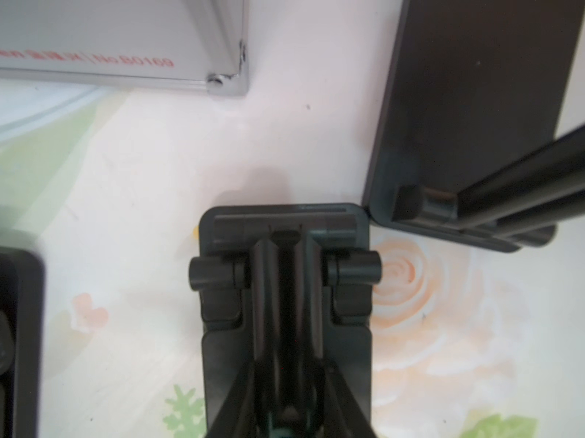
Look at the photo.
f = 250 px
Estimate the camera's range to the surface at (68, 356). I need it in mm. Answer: 109
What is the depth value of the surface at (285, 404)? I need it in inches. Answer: 2.8
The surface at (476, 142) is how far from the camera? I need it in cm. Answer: 10.3
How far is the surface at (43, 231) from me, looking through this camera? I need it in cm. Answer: 10.6
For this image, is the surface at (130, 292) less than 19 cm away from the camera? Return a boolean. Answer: true
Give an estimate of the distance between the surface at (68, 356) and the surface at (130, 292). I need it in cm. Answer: 4.1
